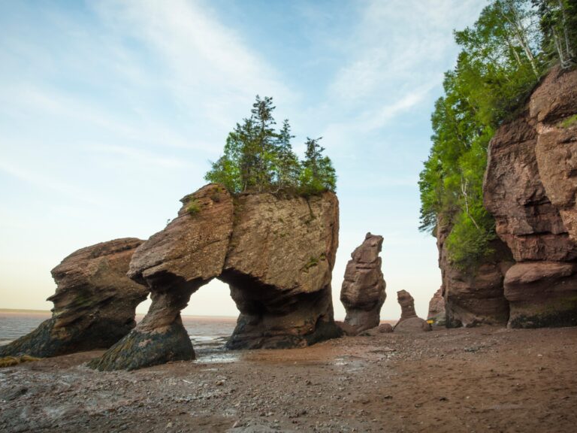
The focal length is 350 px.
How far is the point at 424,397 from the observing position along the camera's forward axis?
7768 mm

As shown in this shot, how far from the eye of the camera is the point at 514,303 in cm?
1857

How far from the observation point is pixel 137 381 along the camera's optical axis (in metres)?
12.9

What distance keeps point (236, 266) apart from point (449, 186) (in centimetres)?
1958

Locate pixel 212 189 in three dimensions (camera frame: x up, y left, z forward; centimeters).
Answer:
(167, 456, 2176)

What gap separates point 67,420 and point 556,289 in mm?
20436

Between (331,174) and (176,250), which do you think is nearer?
(176,250)

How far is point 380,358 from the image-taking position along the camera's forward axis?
14642mm

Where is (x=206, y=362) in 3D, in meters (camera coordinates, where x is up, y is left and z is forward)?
(-6.94, 3.83, 16.97)

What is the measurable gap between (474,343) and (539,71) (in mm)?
16359

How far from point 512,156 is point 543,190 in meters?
2.60

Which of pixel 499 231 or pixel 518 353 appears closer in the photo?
pixel 518 353

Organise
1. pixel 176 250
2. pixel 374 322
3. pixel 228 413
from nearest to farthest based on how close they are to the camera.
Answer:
pixel 228 413
pixel 176 250
pixel 374 322

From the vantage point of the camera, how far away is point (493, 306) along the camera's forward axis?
22.5 m

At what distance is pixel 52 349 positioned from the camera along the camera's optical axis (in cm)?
2202

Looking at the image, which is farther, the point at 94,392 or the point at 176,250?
the point at 176,250

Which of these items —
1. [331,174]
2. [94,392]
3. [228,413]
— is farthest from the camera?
[331,174]

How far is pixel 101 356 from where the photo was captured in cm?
1744

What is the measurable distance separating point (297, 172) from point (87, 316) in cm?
1727

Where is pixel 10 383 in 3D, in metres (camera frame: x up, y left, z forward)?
(-5.98, 9.87, 13.43)

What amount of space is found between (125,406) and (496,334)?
17.1m

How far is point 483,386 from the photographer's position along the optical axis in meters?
8.01

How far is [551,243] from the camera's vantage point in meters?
17.4
